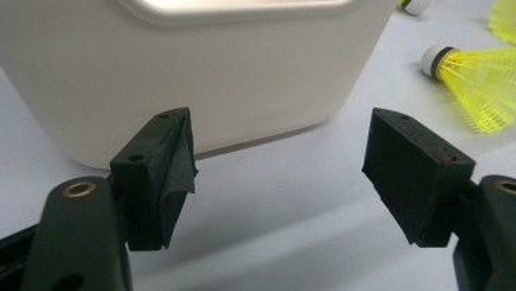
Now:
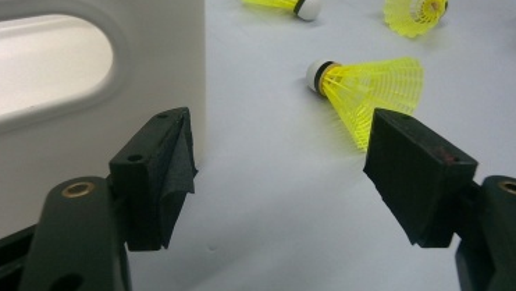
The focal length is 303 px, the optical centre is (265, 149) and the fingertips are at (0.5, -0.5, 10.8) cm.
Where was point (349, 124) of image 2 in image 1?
[467, 106]
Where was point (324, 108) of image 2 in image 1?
[437, 90]
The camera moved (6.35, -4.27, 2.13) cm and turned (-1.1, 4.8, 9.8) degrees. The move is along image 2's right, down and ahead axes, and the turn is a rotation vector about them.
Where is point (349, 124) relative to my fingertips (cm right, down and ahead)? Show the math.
Match in image 1: (467, 106)
Lens distortion: small
With the camera's turn undone = (467, 106) rotated by (1.1, -4.8, -9.8) degrees = (423, 72)
Shift in x = 423 − 349 = 74 px
Pixels from centre = 423 − 265 = 158 px
Depth = (focal length × move right − pixels from centre × move ahead) / shift = (303 × 6.35 − 158 × 2.13) / 74 = (1924.05 − 336.54) / 74 = 1587.51 / 74 = 21.5 cm
Right of the camera = (x − centre x) × depth / focal length = (349 − 265) × 21.5 / 303 = 6.0 cm
Down from the camera = (y − centre y) × depth / focal length = (124 − 149) × 21.5 / 303 = -1.8 cm
From the fingertips = (right, down, depth) − fingertips = (6.0, -1.8, 21.5) − (0.5, -0.5, 10.8) = (5.5, -1.3, 10.7) cm
If I closed now, would that point be between the fingertips? no
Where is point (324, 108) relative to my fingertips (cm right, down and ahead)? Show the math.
Match in image 1: (437, 90)
Lens distortion: small
With the camera's turn undone = (437, 90) rotated by (1.1, -4.8, -9.8) degrees = (393, 61)
Shift in x = 393 − 324 = 69 px
Pixels from centre = 393 − 265 = 128 px
Depth = (focal length × move right − pixels from centre × move ahead) / shift = (303 × 6.35 − 128 × 2.13) / 69 = (1924.05 − 272.64) / 69 = 1651.41 / 69 = 23.9 cm
Right of the camera = (x − centre x) × depth / focal length = (324 − 265) × 23.9 / 303 = 4.7 cm
Down from the camera = (y − centre y) × depth / focal length = (108 − 149) × 23.9 / 303 = -3.2 cm
From the fingertips = (right, down, depth) − fingertips = (4.7, -3.2, 23.9) − (0.5, -0.5, 10.8) = (4.2, -2.7, 13.1) cm
If I closed now, would that point be between the fingertips? no
